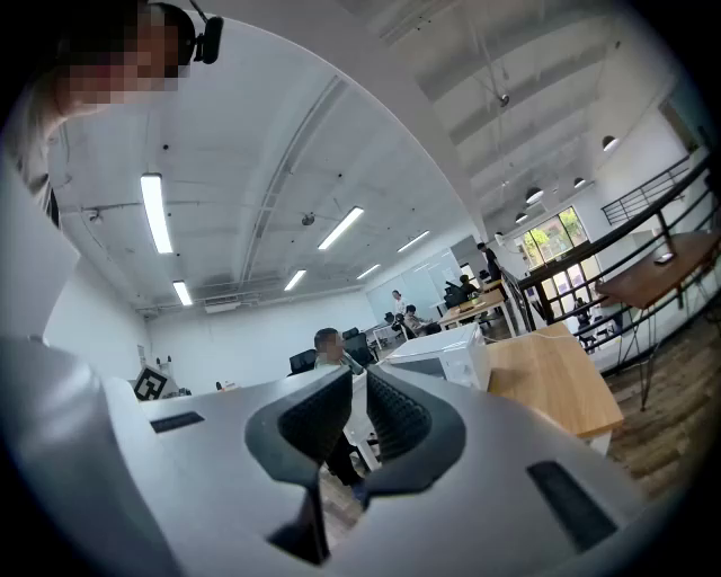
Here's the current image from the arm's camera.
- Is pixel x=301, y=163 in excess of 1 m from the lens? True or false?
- true
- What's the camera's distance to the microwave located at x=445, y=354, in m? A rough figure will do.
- Close to 0.6 m.
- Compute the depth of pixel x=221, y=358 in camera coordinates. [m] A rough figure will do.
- 3.7 m or so.
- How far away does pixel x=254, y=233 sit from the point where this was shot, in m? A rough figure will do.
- Close to 2.7 m.
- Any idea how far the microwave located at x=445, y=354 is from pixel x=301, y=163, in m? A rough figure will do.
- Just about 2.9 m.
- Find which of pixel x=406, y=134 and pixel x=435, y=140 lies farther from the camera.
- It's pixel x=406, y=134.
